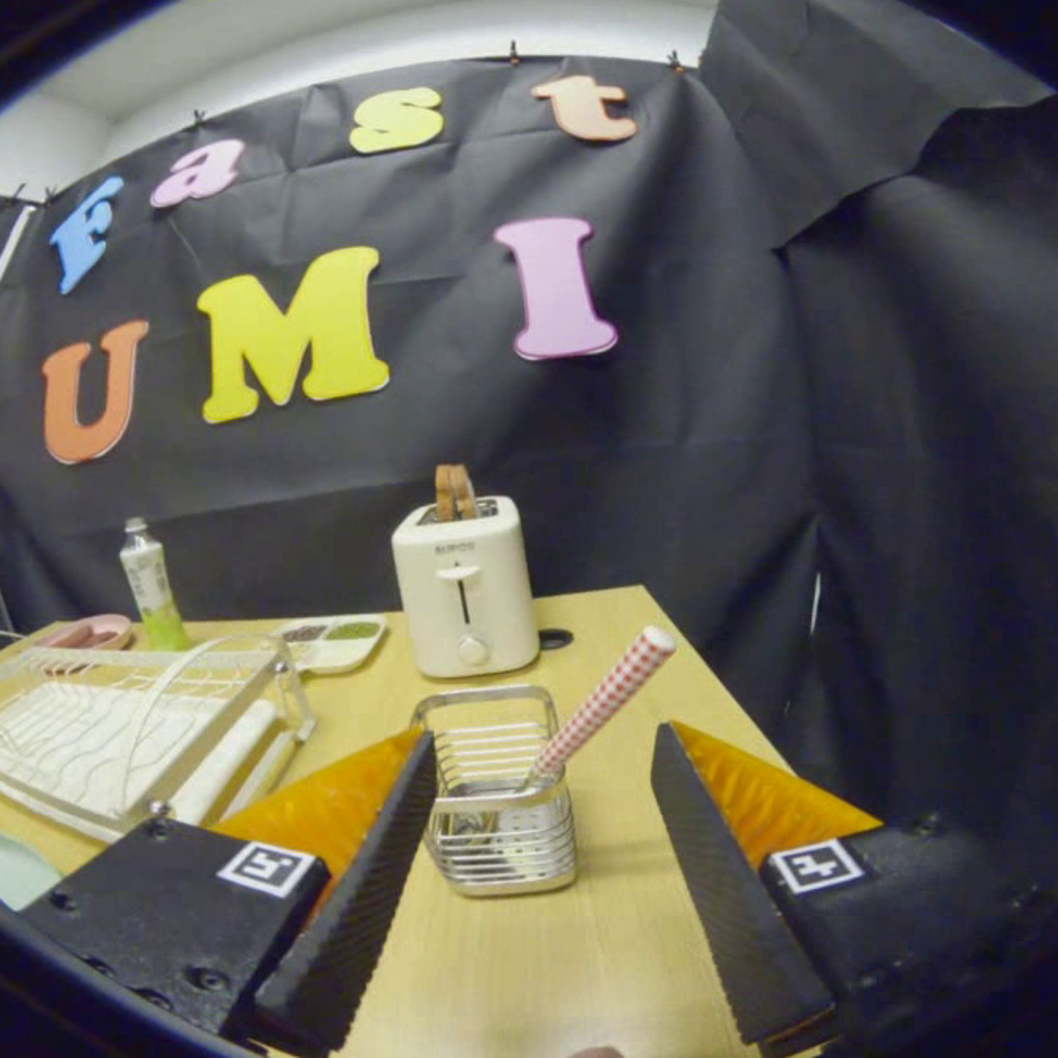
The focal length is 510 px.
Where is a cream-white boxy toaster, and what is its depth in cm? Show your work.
Location: (461, 558)
Edge pixels: (401, 598), (527, 578)
Size in the image = sqrt((527 - 401)**2 + (598 - 578)**2) = 128 px
Physical size ~ 12.0 cm
Distance = focal length * physical size / size in the image = 510 * 12.0 / 128 = 47.8 cm
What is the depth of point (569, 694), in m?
0.434
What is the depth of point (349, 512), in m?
0.769
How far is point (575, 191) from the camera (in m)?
0.704
